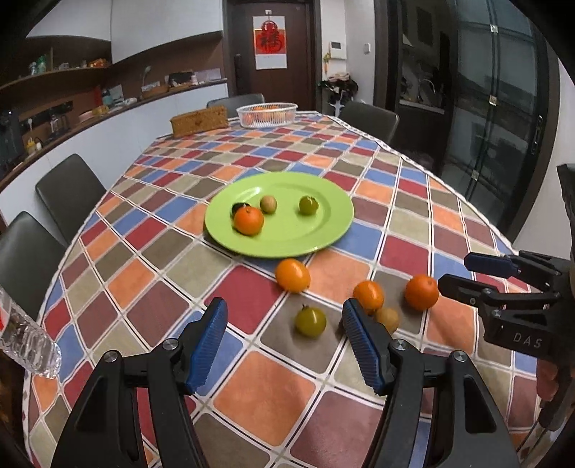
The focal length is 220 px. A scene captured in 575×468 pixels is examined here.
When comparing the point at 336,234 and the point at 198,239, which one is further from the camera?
the point at 198,239

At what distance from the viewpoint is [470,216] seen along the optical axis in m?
0.33

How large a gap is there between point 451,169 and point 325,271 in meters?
1.48

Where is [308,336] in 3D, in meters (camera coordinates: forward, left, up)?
(0.195, -0.022, -0.086)

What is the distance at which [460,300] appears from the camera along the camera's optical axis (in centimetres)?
12.1

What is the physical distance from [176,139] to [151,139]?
116.9 cm

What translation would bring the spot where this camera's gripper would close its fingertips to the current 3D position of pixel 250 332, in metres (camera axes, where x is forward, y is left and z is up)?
(0.070, 0.033, -0.050)

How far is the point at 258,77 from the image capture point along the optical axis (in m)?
1.84

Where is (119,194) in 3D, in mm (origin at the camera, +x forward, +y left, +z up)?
(461, 445, 136)

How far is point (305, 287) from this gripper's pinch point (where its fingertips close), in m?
0.10

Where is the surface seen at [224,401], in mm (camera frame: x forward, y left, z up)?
(149, 52, -133)

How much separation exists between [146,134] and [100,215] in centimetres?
167.3

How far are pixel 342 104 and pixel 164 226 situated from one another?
217.1 centimetres

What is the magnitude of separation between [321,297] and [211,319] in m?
0.15

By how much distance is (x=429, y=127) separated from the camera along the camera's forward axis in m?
1.81

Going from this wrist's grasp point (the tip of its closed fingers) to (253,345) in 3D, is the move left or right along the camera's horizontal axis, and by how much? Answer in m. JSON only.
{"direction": "left", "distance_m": 0.029}

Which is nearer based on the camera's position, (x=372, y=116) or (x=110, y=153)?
(x=372, y=116)

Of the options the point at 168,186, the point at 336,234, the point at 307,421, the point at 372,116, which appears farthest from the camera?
the point at 372,116

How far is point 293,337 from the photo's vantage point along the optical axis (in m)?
0.20

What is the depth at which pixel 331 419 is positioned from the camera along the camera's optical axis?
0.14 metres

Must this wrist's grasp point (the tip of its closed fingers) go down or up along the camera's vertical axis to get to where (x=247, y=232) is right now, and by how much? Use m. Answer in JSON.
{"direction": "up", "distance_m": 0.051}

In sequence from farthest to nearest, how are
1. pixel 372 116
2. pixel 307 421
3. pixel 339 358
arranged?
pixel 372 116 > pixel 339 358 > pixel 307 421

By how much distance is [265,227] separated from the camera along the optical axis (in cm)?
30.9

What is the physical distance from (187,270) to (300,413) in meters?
0.21

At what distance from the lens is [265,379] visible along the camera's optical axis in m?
0.17

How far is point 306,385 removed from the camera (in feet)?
0.53

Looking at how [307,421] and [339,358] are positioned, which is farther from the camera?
[339,358]
